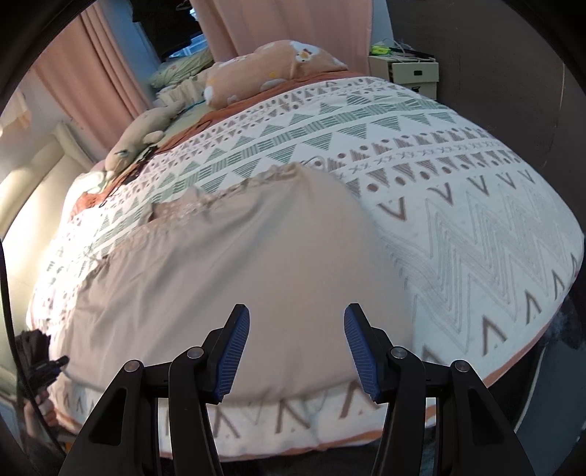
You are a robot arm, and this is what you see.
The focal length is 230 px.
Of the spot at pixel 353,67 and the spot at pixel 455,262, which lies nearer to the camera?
Looks like the spot at pixel 455,262.

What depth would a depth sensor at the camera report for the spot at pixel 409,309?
About 19.6 cm from the camera.

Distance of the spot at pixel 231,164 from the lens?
About 46.8 cm from the camera.

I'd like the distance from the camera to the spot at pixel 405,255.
Its depth is about 22.7 cm.

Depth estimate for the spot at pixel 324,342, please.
Maybe 19.9 cm.

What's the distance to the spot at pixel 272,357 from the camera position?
Estimated at 20.0 cm.

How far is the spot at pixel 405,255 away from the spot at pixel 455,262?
That's roughly 6.2 cm.

